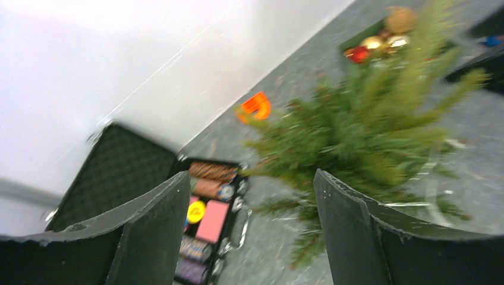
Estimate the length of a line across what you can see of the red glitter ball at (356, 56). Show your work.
Actual size ≈ 4.6 cm
Edge pixels: (352, 61), (366, 47)
Size in the image = sqrt((366 - 352)^2 + (61 - 47)^2) = 20 px
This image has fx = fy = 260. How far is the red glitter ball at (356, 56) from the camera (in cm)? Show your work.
Depth = focal length * actual size / size in the image = 260 * 4.6 / 20 = 59.8 cm
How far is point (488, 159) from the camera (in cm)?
46.7
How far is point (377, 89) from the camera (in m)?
0.212
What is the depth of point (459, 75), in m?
0.327
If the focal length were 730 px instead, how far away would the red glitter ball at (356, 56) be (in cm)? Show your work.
Depth = focal length * actual size / size in the image = 730 * 4.6 / 20 = 167.9 cm
